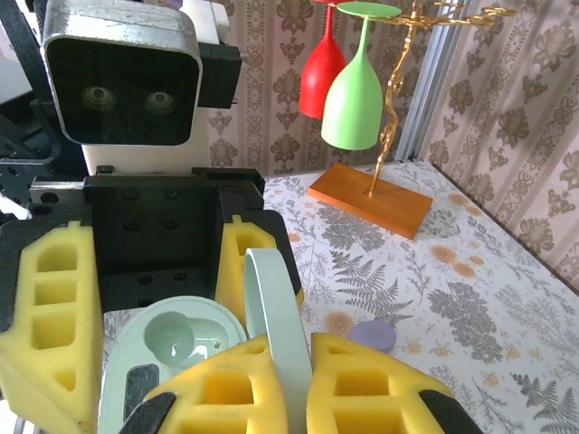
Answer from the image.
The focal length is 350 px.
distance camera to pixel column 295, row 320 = 8.1 centimeters
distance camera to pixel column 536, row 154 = 59.4 centimeters
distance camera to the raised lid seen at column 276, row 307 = 8.3 centimeters
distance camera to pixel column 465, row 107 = 72.7 centimeters
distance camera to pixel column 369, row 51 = 70.9 centimeters
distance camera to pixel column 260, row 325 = 10.6 centimeters
